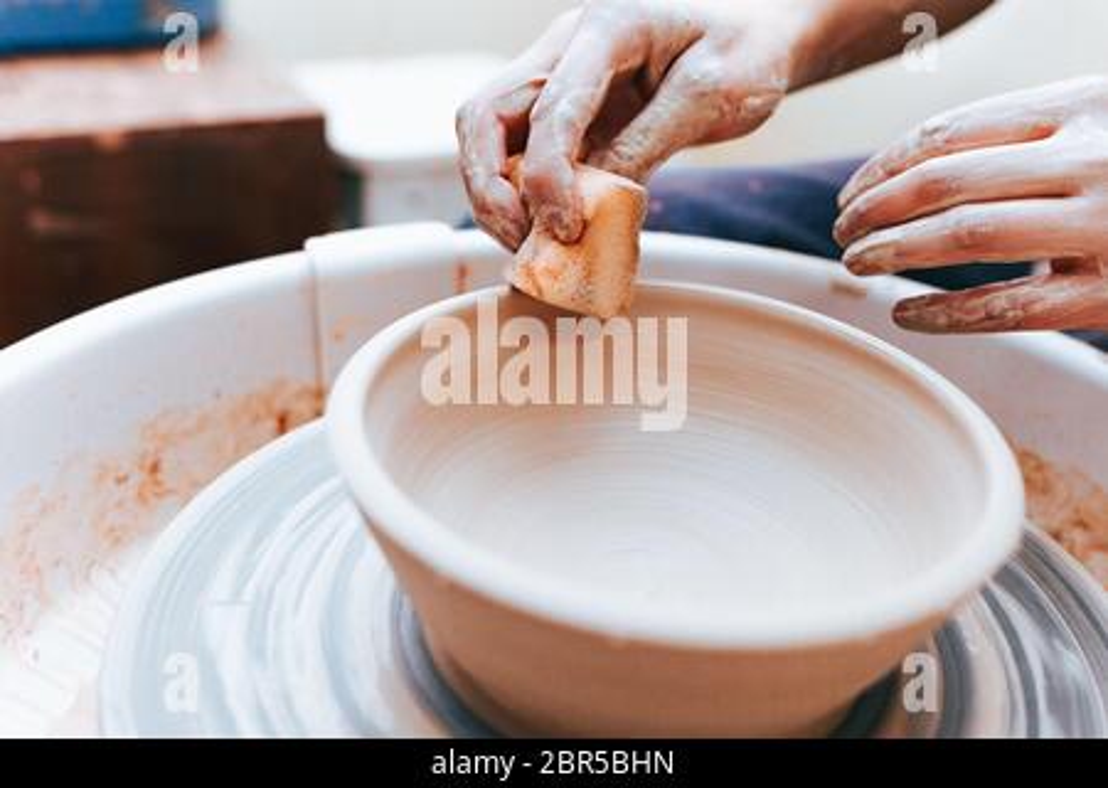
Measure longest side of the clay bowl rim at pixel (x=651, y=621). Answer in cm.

around 20.7 centimeters

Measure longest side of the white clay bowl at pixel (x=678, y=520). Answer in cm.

around 23.4 centimeters

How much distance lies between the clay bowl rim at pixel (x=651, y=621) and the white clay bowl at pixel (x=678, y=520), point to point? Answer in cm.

around 15.7 centimeters

